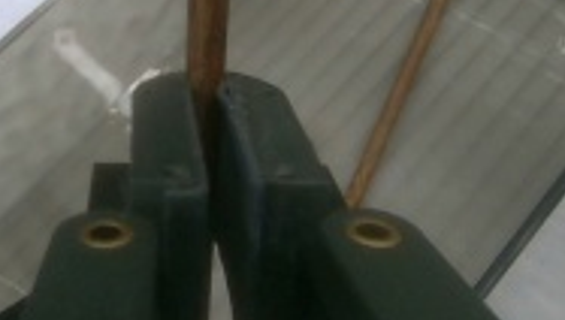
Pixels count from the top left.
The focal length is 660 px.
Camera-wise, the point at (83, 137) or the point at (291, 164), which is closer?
the point at (291, 164)

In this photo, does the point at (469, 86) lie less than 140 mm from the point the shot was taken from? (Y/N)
N

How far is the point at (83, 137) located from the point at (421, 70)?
roughly 138 mm

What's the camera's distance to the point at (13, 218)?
roughly 253 mm

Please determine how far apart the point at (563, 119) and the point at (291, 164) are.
roughly 208 mm

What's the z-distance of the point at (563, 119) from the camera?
roughly 261 mm

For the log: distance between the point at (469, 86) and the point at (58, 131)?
roughly 160 mm

